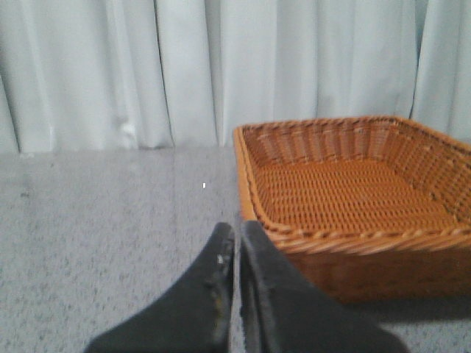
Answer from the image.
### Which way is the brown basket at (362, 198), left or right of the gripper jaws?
right

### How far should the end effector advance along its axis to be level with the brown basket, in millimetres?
259

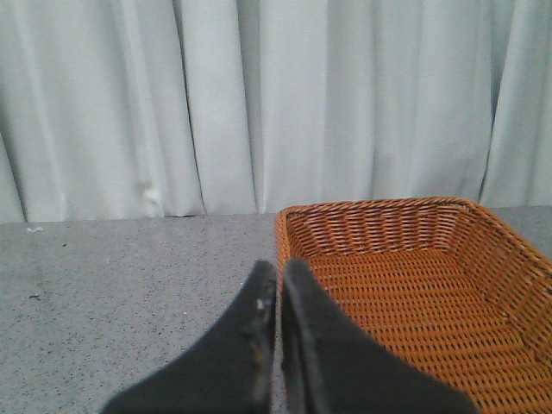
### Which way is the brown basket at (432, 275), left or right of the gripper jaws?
right

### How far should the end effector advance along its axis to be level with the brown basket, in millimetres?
303

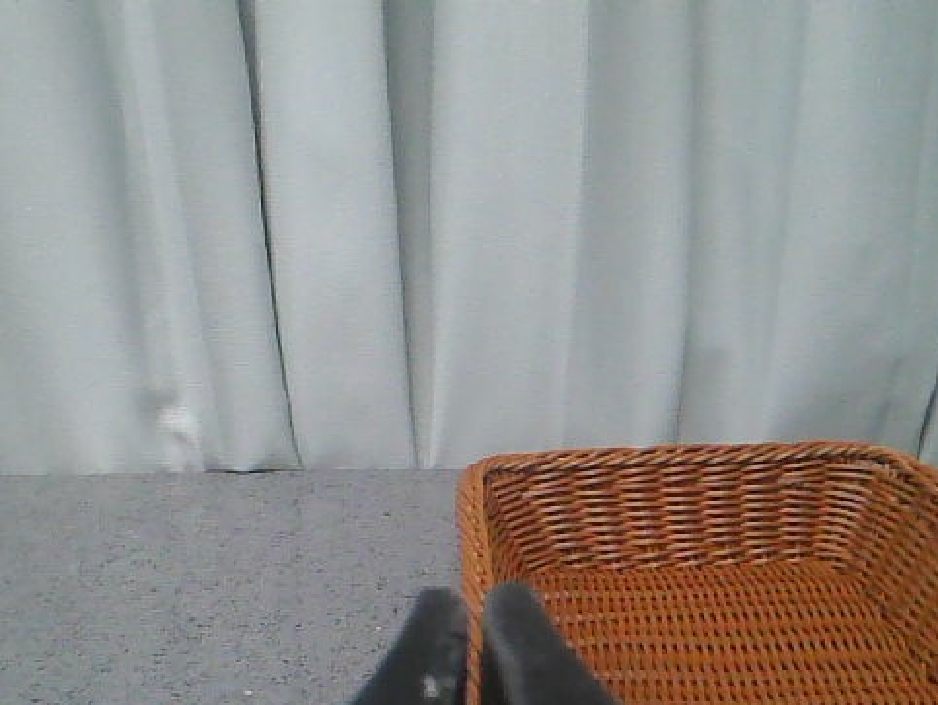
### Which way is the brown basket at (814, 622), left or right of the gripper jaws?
right

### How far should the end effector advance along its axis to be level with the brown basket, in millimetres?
301

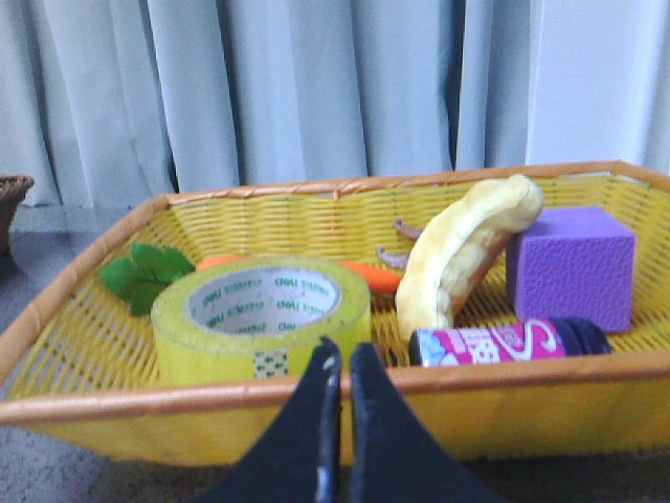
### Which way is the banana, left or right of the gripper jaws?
right

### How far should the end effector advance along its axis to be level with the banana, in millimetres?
191

